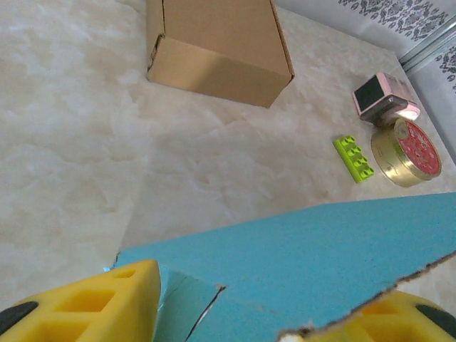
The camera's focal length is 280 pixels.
- Longest visible extent of the green brick at (354,159)?
- My estimate is 6.3 centimetres.
- Depth to the gold tin at (410,151), please.
- Maybe 38.5 centimetres.
- Which has the lower depth value, the pink cube at (381,96) or the closed brown cardboard box at (214,43)?
- The nearer one is the closed brown cardboard box.
